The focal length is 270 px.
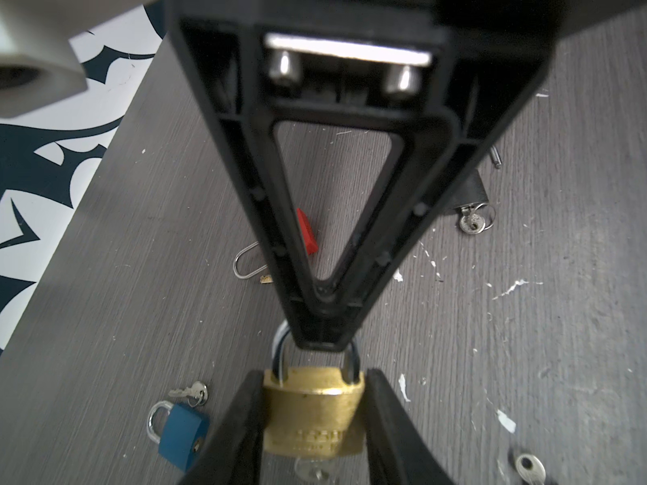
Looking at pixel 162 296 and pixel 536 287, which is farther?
pixel 162 296

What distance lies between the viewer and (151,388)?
27.0 cm

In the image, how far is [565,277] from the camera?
18.8 centimetres

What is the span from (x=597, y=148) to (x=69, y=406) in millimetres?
549

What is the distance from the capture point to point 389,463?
6.7cm

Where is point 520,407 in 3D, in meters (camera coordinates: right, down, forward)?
(0.121, 0.095, 0.176)

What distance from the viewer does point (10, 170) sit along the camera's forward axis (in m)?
0.389

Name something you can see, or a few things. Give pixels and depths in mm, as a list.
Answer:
- brass padlock [314, 415]: 90 mm

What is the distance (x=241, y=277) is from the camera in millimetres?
271

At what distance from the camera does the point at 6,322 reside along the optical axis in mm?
406

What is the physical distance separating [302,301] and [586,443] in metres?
0.196

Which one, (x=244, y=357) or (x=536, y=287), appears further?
(x=244, y=357)

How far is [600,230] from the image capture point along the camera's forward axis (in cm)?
19.0

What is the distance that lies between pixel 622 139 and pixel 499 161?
0.256 ft

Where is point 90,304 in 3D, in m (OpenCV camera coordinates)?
(-0.304, 0.075, 0.344)

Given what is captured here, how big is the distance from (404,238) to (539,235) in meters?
0.187

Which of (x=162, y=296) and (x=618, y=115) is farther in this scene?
(x=162, y=296)

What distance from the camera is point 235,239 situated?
295mm
